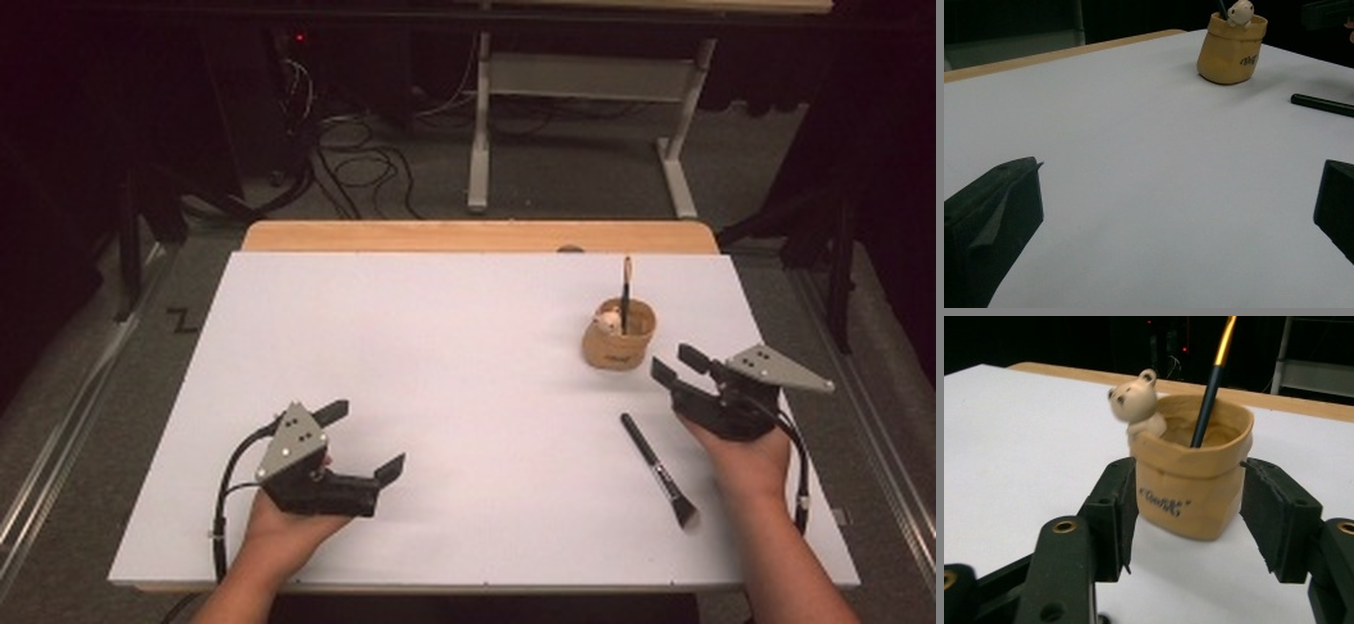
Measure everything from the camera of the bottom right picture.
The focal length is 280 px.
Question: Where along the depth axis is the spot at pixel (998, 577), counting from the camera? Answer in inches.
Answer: The camera is 2.6 inches from the spot at pixel (998, 577).

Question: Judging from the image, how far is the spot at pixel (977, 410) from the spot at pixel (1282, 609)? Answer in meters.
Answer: 0.449 meters

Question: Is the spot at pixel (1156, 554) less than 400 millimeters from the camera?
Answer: Yes.

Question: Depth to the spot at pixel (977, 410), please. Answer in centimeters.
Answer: Approximately 41.7 centimeters.

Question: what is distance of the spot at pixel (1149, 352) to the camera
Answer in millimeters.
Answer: The spot at pixel (1149, 352) sits about 1570 millimeters away.

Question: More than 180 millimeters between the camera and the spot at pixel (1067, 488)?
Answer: Yes.

